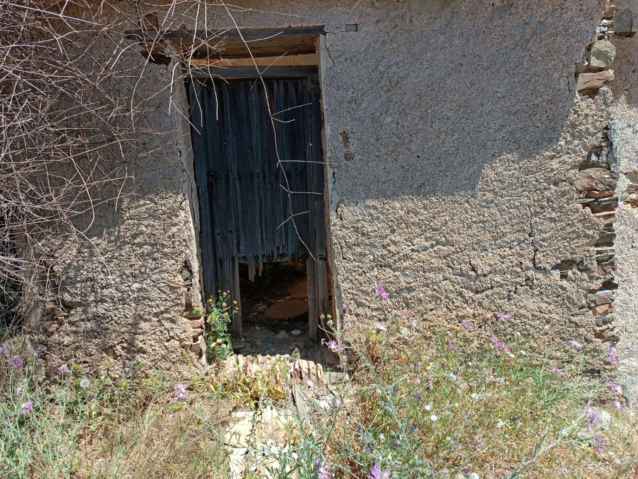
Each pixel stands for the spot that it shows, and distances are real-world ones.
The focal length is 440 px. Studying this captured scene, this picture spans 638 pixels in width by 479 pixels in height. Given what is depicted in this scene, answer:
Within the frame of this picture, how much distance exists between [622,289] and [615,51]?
159 centimetres

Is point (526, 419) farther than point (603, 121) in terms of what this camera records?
No

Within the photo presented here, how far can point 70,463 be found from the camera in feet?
6.73

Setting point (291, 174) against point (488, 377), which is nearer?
point (488, 377)

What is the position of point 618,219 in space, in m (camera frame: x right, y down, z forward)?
(2.07, -0.14, 3.06)

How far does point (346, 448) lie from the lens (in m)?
2.14

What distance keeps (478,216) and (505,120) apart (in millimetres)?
629

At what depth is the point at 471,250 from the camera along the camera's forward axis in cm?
288

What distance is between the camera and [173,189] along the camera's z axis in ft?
9.30

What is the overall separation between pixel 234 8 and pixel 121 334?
219cm

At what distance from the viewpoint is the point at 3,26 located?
2.52m

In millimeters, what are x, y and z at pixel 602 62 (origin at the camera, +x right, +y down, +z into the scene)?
(1763, -1102, 2762)

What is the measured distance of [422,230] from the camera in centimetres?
287

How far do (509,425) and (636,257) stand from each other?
67.7 inches

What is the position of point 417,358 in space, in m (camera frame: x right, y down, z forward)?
(0.61, 0.74, 2.77)

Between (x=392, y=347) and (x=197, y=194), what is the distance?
1.72 metres

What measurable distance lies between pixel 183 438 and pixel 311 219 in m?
1.67

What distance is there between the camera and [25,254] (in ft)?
9.18

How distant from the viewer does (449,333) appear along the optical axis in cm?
293

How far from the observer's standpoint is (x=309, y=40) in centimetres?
296
